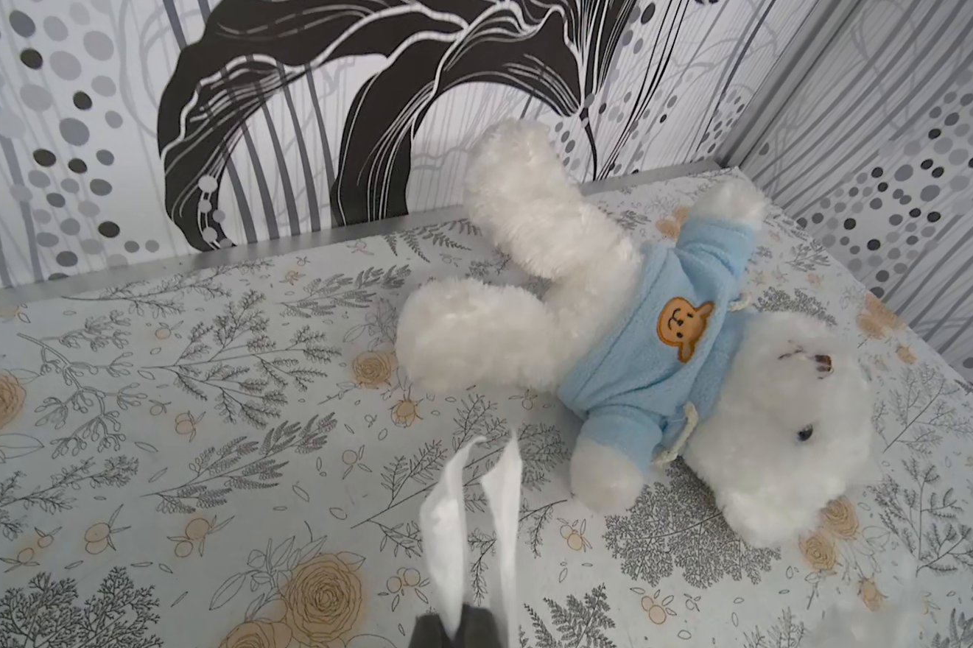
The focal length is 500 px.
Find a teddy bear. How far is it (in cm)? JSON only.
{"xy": [700, 379], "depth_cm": 30.2}
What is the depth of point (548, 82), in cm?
44.8
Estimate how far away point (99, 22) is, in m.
0.270
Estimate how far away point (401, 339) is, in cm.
30.4
